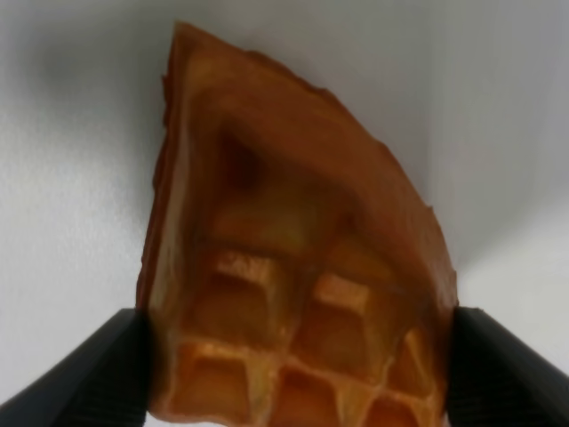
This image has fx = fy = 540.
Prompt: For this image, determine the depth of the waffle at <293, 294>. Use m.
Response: 0.095 meters from the camera.

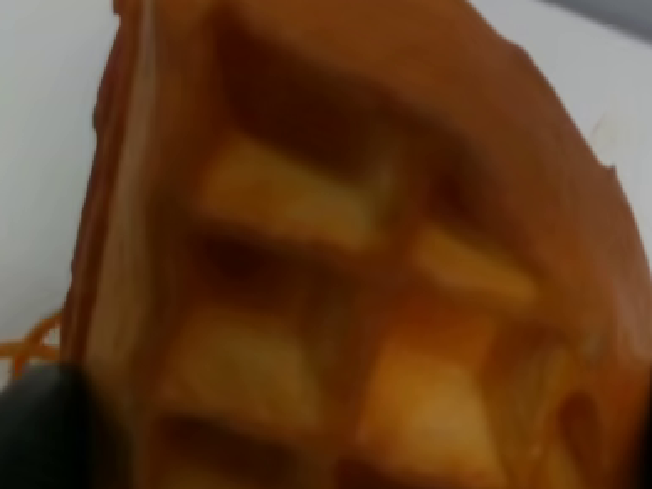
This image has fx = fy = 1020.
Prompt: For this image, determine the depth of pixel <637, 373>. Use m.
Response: 0.113 meters from the camera.

